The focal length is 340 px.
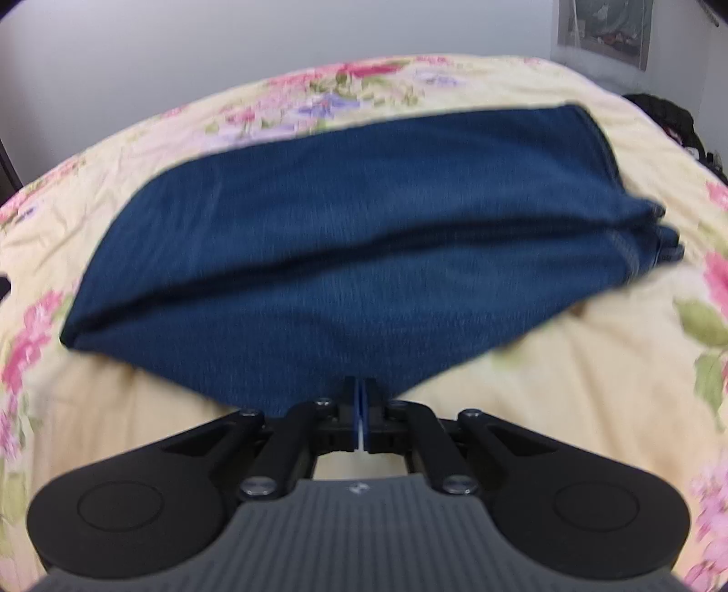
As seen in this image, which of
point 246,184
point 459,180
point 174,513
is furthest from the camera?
point 246,184

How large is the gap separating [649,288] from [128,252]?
0.426 metres

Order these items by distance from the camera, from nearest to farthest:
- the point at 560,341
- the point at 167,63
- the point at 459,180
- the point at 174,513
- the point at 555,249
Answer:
the point at 174,513
the point at 560,341
the point at 555,249
the point at 459,180
the point at 167,63

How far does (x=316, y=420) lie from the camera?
94 mm

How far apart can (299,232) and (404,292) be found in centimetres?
8.5

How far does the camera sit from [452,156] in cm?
27.0

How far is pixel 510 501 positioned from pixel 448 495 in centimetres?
1.2

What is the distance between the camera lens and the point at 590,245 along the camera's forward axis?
19.7 cm

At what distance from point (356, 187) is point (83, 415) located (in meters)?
0.273

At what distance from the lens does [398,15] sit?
48.95 inches

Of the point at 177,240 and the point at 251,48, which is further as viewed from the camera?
the point at 251,48

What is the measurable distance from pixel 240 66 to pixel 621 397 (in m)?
1.970

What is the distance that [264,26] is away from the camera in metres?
1.233

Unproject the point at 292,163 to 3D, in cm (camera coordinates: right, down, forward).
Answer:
(-6.5, -13.5, 29.9)

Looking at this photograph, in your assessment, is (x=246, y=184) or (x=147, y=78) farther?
(x=147, y=78)

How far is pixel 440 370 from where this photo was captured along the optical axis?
16.6 centimetres

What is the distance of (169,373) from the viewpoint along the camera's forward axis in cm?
17.3

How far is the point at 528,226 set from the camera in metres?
0.203

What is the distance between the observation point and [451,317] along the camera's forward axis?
0.578ft

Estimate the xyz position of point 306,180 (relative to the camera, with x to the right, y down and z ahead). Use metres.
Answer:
(-0.047, -0.109, 0.279)

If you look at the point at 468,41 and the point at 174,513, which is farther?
the point at 468,41

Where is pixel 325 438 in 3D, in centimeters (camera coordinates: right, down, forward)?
(-1.0, 3.7, 9.1)

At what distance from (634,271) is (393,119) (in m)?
0.263
